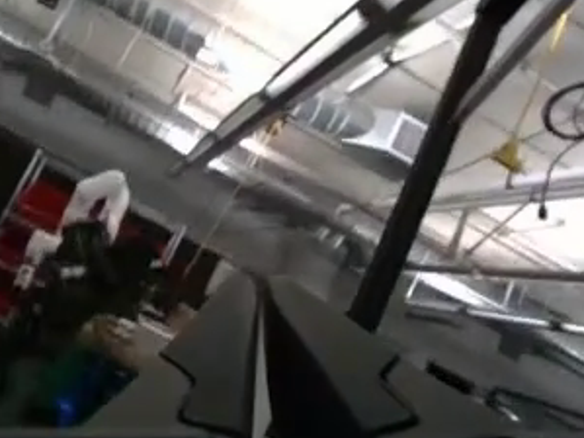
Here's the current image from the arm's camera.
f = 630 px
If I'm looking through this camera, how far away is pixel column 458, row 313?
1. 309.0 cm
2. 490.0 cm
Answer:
2
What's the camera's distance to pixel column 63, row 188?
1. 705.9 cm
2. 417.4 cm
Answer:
2
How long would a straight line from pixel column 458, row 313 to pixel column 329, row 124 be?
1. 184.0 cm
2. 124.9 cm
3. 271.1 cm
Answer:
1
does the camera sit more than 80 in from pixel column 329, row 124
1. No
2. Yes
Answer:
2
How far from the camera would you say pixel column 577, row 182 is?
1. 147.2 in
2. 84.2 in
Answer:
1
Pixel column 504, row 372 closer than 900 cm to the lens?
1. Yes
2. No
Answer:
1
